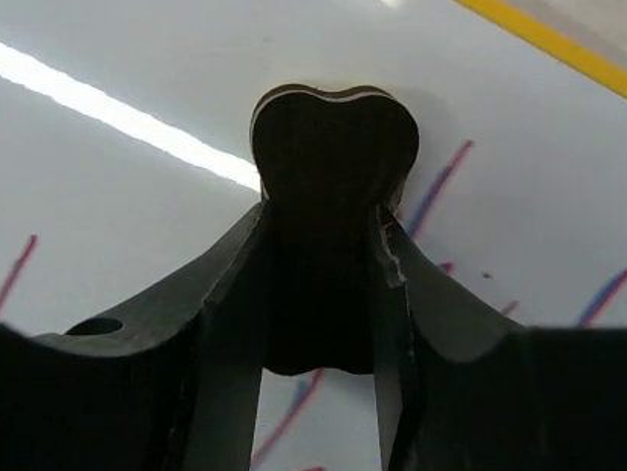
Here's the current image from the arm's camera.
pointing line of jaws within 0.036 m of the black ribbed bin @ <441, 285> This image doesn't seem to have a black ribbed bin in it.
